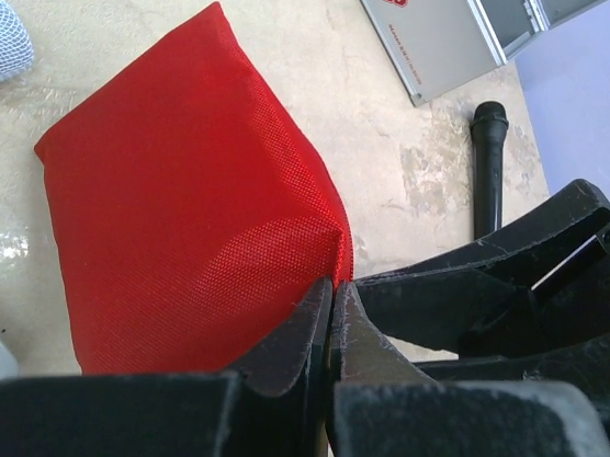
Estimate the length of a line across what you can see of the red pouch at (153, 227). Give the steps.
Actual size ≈ 13.6 cm
Edges: (65, 286), (299, 131)
Apparent size = √((299 − 65)² + (286 − 131)²) = 281 px
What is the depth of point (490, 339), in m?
0.189
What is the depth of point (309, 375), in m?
0.074
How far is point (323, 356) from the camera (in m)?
0.084
